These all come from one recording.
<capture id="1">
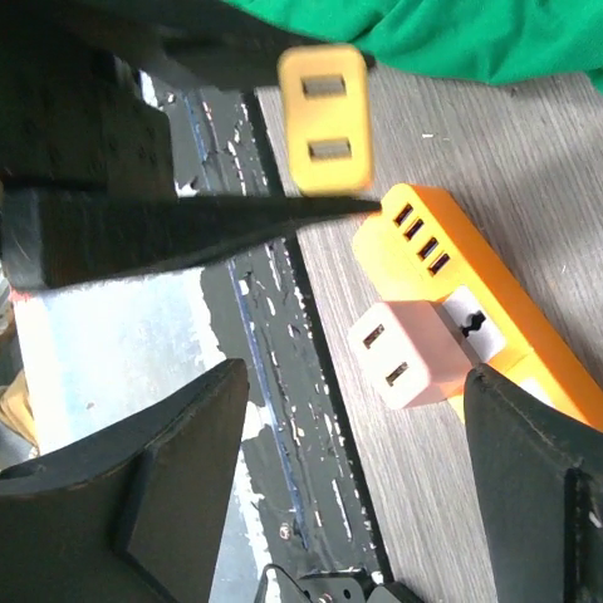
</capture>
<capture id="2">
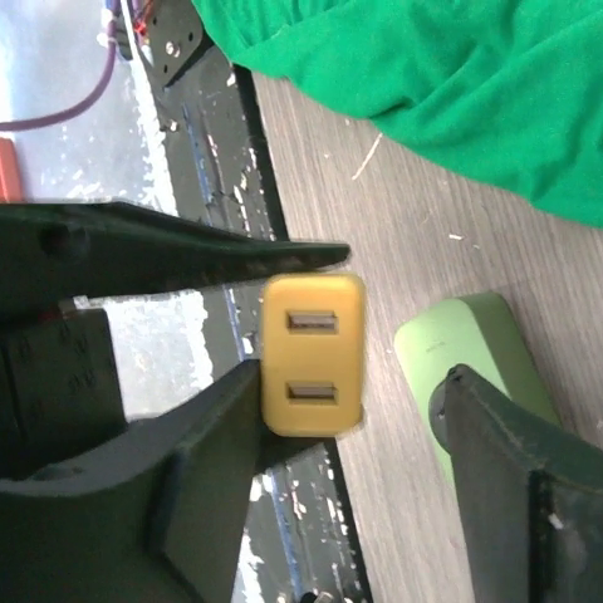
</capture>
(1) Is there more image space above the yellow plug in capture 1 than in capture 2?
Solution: no
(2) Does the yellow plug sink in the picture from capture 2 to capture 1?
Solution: no
